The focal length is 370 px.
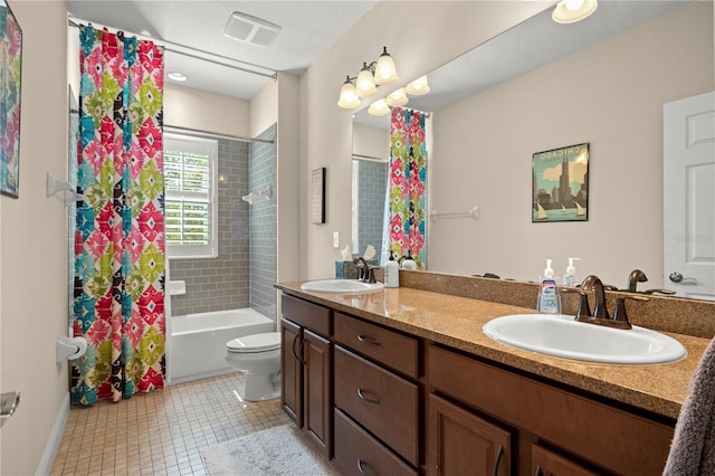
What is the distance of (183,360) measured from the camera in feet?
9.85

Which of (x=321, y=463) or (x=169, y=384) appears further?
(x=169, y=384)

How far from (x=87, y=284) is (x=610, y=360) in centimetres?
298

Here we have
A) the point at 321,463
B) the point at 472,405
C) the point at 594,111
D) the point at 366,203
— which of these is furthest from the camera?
the point at 366,203

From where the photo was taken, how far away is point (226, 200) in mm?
4133

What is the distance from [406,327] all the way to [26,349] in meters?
1.48

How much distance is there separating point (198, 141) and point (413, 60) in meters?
2.72

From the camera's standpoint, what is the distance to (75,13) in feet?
8.15

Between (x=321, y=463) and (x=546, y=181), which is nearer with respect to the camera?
(x=546, y=181)

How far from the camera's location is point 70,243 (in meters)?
2.56

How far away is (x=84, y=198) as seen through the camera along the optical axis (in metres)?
2.52

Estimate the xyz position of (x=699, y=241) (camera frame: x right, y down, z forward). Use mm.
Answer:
(989, 11, 1073)

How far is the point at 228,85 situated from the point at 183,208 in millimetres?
1339

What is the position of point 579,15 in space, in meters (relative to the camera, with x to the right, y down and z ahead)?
(0.82, -0.82, 1.37)

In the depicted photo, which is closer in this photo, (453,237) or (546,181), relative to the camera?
(546,181)

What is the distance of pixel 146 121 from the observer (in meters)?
2.79

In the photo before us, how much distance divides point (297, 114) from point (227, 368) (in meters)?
2.33

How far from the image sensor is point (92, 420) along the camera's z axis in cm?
235

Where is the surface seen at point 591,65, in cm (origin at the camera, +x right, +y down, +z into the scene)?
(83, -61, 132)

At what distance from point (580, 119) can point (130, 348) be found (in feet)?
10.0

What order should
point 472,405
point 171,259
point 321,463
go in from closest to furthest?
point 472,405, point 321,463, point 171,259

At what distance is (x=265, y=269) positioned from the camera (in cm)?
380

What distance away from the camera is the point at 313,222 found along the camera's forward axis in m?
3.18
